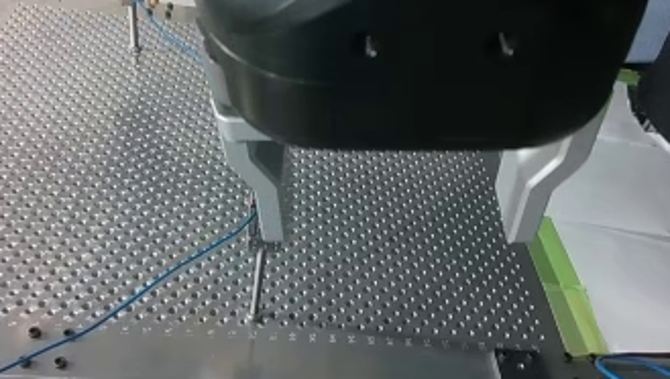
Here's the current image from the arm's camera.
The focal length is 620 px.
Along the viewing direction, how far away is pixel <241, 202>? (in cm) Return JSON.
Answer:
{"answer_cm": 74.5}
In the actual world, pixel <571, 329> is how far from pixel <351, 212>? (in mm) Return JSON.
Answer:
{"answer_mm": 285}
